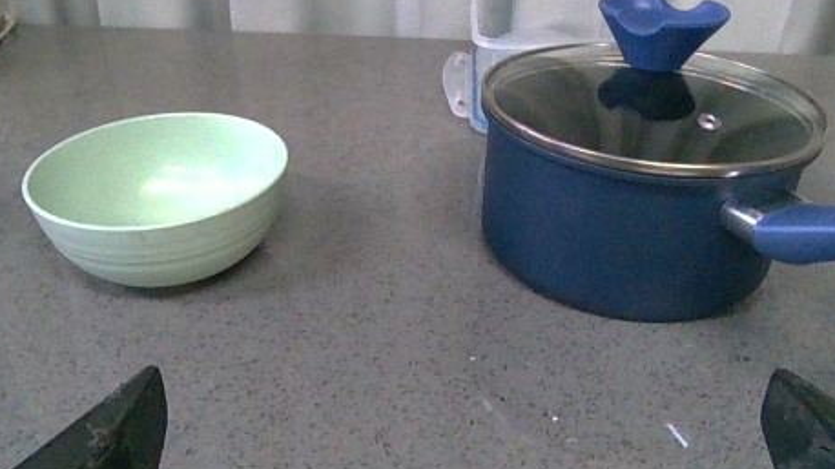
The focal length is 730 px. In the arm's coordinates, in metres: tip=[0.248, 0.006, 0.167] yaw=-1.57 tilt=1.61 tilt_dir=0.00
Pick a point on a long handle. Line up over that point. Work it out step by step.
Long handle: at (793, 232)
Where the gripper would land: below the image
Gap right in the image ≈ 0.149 m
Gap up in the image ≈ 0.173 m
Image right, in the arm's axes = (cos(yaw), sin(yaw)) = (cos(-1.57), sin(-1.57)) = (0.001, -1.000)
Image up, in the arm's axes = (-sin(yaw), cos(yaw)) = (1.000, 0.001)
Move = gap right × image right + gap up × image up = 0.149 × (0.001, -1.000) + 0.173 × (1.000, 0.001) = (0.173, -0.149) m
New position = tip + move = (0.248, 0.006) + (0.173, -0.149) = (0.421, -0.143) m
Distance to move = √(0.173² + (-0.149)²) = 0.228 m
Lined up already (within 0.02 m)? 0.228 ≥ 0.02, so no
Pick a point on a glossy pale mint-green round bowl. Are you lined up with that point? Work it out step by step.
Glossy pale mint-green round bowl: at (154, 201)
Where the gripper would land: below the image
Gap right in the image ≈ -0.154 m
Gap up in the image ≈ 0.314 m
Image right, in the arm's axes = (cos(yaw), sin(yaw)) = (cos(-1.57), sin(-1.57)) = (0.001, -1.000)
Image up, in the arm's axes = (-sin(yaw), cos(yaw)) = (1.000, 0.001)
Move = gap right × image right + gap up × image up = -0.154 × (0.001, -1.000) + 0.314 × (1.000, 0.001) = (0.314, 0.154) m
New position = tip + move = (0.248, 0.006) + (0.314, 0.154) = (0.562, 0.160) m
Distance to move = √(0.314² + 0.154²) = 0.350 m
Lined up (within 0.02 m)? 0.350 ≥ 0.02, so no
